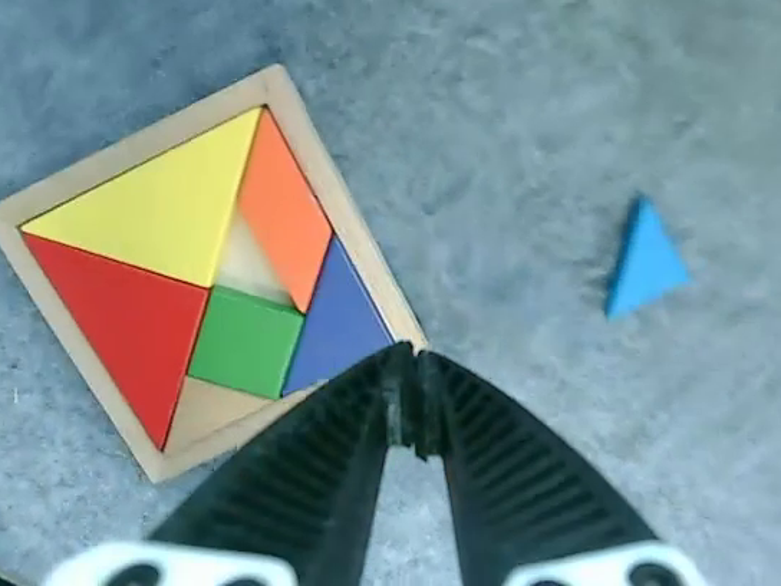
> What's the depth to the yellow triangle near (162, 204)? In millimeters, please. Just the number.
231
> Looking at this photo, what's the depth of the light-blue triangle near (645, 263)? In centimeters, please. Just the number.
24.4
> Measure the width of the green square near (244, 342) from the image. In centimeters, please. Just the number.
3.4
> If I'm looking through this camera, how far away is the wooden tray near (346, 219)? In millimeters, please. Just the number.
236
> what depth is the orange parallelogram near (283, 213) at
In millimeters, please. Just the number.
234
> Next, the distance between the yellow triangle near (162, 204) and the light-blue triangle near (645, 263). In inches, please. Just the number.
7.0
